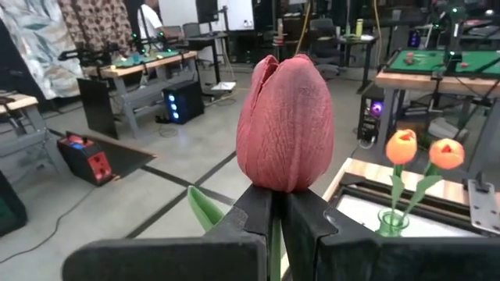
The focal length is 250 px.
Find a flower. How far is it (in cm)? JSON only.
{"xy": [401, 144], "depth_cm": 29.9}
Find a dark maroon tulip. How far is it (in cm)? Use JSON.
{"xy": [285, 125], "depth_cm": 8.3}
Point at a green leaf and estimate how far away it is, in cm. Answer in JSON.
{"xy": [398, 184], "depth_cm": 35.1}
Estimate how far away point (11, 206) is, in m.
1.895
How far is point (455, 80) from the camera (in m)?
1.508
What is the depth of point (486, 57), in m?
1.706
